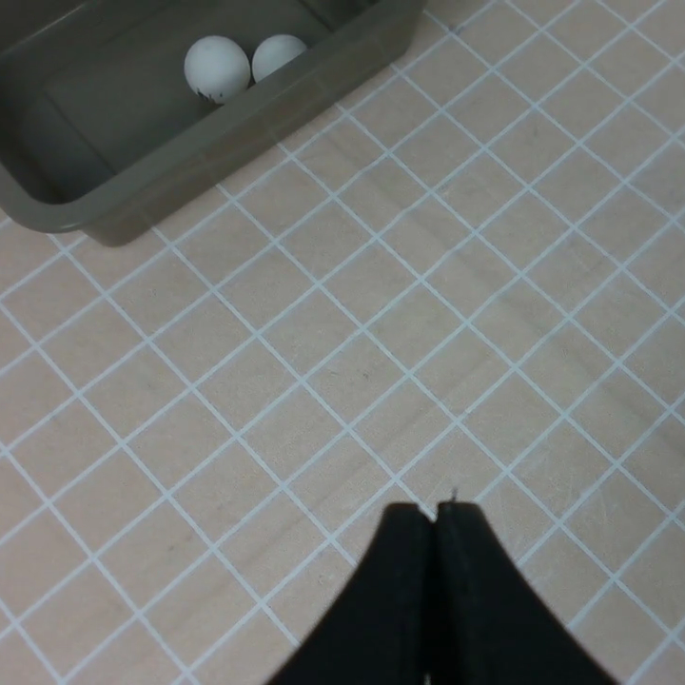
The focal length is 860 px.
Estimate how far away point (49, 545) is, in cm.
45.3
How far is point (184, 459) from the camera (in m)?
0.47
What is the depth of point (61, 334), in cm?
49.6
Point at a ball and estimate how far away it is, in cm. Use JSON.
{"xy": [216, 60], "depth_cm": 52.0}
